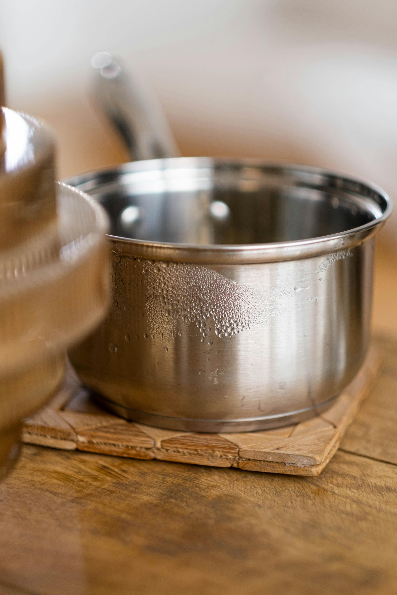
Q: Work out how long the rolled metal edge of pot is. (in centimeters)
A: 15.5cm
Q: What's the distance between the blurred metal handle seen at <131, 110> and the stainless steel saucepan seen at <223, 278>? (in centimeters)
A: 27.9cm
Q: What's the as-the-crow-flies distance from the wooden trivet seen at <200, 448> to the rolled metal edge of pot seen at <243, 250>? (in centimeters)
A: 10.3cm
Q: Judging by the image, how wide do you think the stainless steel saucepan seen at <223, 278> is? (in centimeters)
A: 17.2cm
